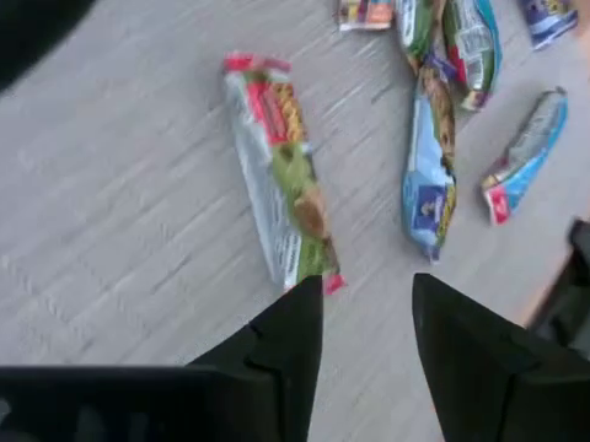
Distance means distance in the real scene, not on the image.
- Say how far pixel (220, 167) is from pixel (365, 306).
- Approximately 125 millimetres.
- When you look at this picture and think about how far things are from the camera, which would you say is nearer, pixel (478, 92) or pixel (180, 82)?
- Pixel (180, 82).
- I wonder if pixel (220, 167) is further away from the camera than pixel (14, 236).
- Yes.
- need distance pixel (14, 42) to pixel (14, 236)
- Approximately 81 millimetres.
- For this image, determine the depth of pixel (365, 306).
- Approximately 254 millimetres.
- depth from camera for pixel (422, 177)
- Approximately 246 millimetres.
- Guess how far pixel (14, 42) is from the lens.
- Approximately 176 millimetres.
